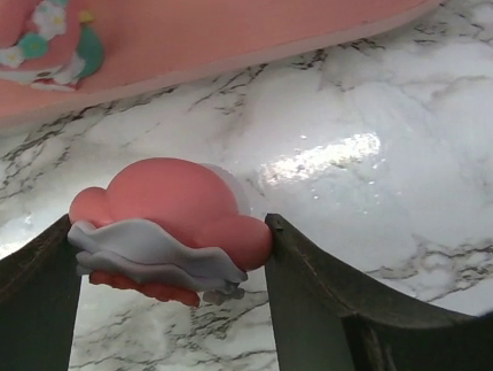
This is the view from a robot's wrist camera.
> I'm wondering whether the small pink toy located at (x=169, y=233) is less wide than 7.6 centimeters.
[1] No [2] Yes
[2] Yes
> Can you tell me which is farther away, the small pink toy located at (x=169, y=233) or the small pink-and-white plastic figurine located at (x=18, y=21)?
[1] the small pink toy [2] the small pink-and-white plastic figurine
[2] the small pink-and-white plastic figurine
> How far does the small pink toy located at (x=169, y=233) extend at its longest?
[1] 10.8 centimeters [2] 5.9 centimeters
[2] 5.9 centimeters
